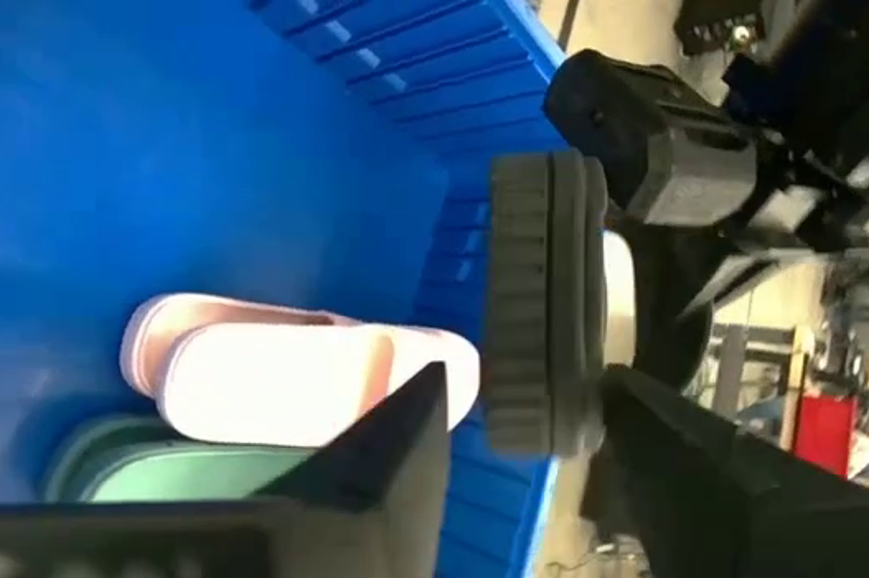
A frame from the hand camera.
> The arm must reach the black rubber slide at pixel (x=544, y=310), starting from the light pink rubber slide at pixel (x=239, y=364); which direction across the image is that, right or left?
Right
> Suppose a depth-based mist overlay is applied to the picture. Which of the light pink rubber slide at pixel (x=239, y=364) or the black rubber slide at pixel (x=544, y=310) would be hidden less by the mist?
The black rubber slide
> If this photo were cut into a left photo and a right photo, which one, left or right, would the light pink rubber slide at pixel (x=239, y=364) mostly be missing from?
Right
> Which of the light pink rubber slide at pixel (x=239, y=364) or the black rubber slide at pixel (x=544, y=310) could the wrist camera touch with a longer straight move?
The light pink rubber slide
